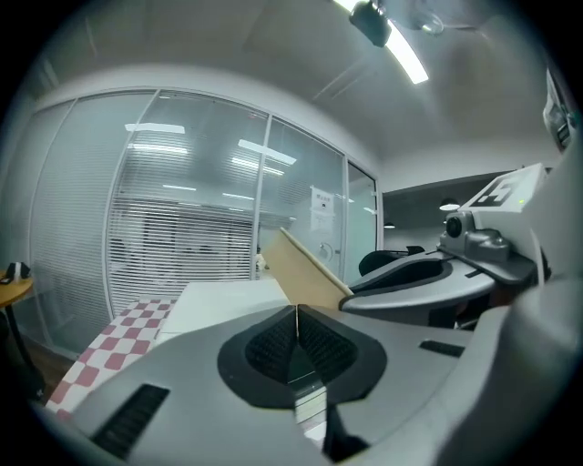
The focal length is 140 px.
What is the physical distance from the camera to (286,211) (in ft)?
3.821

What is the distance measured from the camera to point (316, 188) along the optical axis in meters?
1.351

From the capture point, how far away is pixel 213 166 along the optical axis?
864mm

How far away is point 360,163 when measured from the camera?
5.908 feet

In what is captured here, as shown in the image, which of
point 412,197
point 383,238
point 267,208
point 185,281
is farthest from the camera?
point 412,197

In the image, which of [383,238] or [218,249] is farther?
[383,238]

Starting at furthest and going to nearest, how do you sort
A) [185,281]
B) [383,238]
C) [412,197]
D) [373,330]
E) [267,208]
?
[412,197] → [383,238] → [267,208] → [185,281] → [373,330]

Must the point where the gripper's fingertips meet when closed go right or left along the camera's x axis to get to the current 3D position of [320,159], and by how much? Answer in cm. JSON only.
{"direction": "right", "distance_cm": 29.7}

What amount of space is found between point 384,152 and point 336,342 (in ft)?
10.086

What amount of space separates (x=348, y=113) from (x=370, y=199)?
1494 mm

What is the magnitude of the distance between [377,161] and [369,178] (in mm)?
545

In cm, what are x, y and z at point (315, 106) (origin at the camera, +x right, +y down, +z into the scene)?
(30.2, -168.1, 141.5)

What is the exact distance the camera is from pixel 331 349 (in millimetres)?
65

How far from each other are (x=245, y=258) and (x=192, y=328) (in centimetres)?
86.7

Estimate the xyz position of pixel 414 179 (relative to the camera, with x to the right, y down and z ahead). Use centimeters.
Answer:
(195.5, -87.1, 168.4)

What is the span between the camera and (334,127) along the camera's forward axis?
5.139 feet

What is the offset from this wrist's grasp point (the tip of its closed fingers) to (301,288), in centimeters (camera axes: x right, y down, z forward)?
(0.0, 0.0, 1.7)

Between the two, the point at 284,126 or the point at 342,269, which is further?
the point at 342,269

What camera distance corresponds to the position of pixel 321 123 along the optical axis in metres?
1.437

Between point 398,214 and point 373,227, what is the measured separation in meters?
2.748

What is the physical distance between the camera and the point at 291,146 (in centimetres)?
120.6

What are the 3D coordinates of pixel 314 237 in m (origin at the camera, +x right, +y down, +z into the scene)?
(0.214, 0.031, 1.323)

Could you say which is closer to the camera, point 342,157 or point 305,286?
point 305,286

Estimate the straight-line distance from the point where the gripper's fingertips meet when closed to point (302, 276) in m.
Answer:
0.024

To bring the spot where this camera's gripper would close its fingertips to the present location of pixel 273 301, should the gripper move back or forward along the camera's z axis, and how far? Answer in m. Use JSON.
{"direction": "forward", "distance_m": 0.153}

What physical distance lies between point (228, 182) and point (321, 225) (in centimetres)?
92.9

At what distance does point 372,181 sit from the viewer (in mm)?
2055
